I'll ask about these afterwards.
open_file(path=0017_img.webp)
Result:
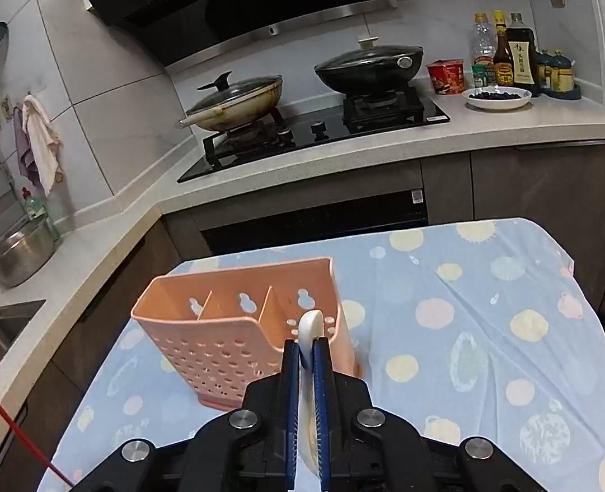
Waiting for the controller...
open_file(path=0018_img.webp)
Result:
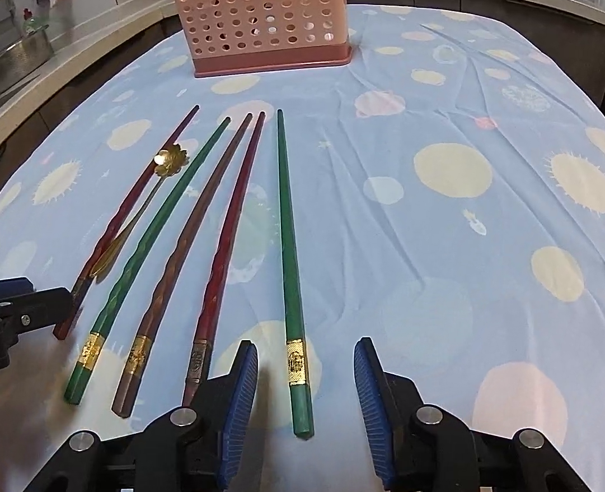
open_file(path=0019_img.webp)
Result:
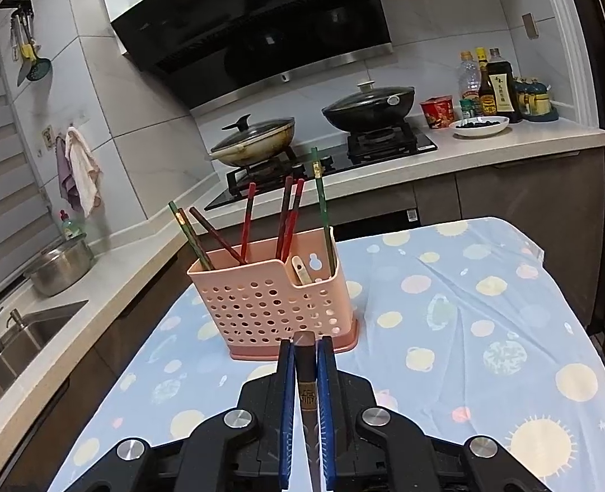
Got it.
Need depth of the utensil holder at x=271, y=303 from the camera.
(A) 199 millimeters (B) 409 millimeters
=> (B)
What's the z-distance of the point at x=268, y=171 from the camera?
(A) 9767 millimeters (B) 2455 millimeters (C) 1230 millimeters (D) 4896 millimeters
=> (C)
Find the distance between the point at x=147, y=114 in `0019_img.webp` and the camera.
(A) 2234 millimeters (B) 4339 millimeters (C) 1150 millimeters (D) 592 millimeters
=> (C)
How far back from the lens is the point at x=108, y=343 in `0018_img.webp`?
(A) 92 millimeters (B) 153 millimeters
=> (B)
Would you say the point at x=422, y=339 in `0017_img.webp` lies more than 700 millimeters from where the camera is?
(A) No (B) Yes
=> (A)
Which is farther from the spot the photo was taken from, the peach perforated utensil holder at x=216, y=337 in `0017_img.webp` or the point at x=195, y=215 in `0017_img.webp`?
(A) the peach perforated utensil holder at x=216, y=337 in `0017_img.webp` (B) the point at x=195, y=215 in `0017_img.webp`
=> (B)
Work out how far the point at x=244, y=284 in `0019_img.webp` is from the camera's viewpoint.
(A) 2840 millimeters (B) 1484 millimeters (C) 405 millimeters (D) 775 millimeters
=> (C)
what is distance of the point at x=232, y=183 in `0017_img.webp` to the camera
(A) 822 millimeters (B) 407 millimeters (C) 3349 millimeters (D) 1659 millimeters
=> (A)
